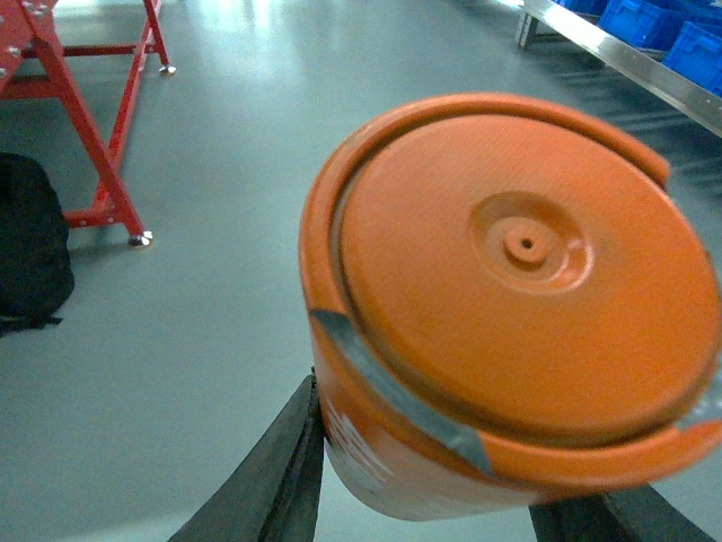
Q1. How far is the surface at 416,143 from where the picture was taken? Report lengths in cm.
A1. The surface at 416,143 lies at roughly 6.5 cm from the camera.

Q2. Camera-to-orange cap at pixel 508,294 range? Report lengths in cm.
A2. The distance between the lens and the orange cap at pixel 508,294 is 6.4 cm.

Q3. Range to the surface at 385,133? Report lengths in cm.
A3. The estimated depth of the surface at 385,133 from the camera is 6.6 cm.

